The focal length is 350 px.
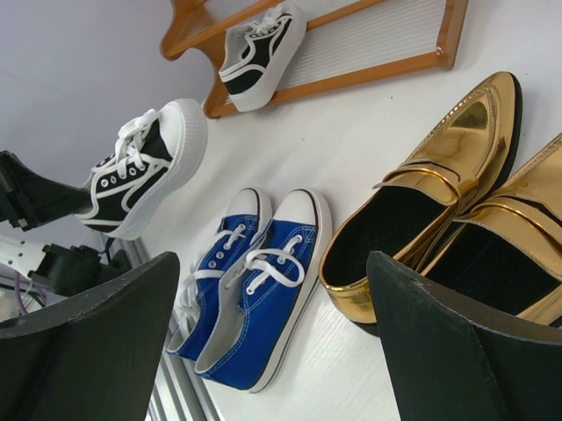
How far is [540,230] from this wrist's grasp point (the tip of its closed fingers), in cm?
19.2

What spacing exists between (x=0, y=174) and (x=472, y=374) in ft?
1.656

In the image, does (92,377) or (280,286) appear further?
(280,286)

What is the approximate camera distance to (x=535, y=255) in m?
0.218

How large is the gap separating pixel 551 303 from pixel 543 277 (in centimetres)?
1.7

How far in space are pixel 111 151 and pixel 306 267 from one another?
656 millimetres

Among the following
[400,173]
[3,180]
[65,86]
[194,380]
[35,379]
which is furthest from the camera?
[65,86]

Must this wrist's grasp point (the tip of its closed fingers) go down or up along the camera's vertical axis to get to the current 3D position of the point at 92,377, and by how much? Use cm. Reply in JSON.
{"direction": "down", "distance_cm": 1.8}

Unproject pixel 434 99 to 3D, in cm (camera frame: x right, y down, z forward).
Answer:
(19.1, -14.2, 42.4)

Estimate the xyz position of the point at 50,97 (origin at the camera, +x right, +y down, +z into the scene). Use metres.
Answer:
(-0.488, -0.245, 0.720)

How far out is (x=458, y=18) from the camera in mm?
432

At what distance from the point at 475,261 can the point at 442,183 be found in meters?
0.068

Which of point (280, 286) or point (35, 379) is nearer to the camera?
point (35, 379)

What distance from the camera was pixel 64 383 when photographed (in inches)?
2.73

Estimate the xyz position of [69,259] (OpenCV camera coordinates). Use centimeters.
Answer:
(-35.2, 7.7, 56.9)

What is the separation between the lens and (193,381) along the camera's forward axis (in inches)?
18.27

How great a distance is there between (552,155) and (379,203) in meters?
0.140

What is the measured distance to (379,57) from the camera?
507 millimetres

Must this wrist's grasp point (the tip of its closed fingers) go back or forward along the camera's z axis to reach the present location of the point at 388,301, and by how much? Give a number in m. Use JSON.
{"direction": "back", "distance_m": 0.028}

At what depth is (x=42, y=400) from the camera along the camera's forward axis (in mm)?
64

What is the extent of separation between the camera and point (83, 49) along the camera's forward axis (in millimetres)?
713

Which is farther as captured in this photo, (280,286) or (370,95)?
(370,95)

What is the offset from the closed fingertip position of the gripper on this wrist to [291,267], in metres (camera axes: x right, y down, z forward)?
(0.017, 0.043, 0.248)

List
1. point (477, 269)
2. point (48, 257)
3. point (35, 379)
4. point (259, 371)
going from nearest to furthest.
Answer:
point (35, 379)
point (477, 269)
point (259, 371)
point (48, 257)

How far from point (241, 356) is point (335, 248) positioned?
0.163 meters

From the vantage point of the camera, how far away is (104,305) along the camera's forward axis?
0.087 m

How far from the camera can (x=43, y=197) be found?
430 mm
